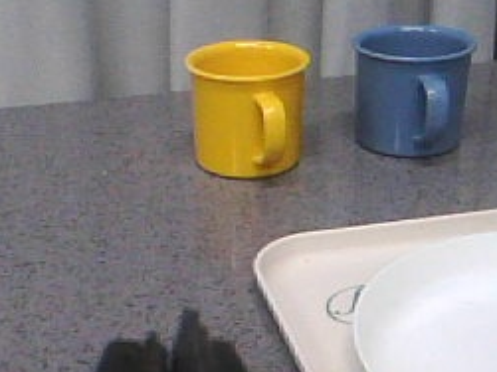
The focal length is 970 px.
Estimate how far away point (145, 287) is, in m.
0.478
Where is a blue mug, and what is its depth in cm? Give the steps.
Position in the image: (412, 66)
Opposite edges: (357, 91), (466, 91)
Apparent size = 466 − 357 = 109 px
Physical size ≈ 6.6 cm
Depth = focal length × physical size ÷ apparent size = 970 × 6.6 ÷ 109 = 58.7 cm
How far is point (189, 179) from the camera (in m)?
0.596
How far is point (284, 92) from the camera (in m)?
0.566
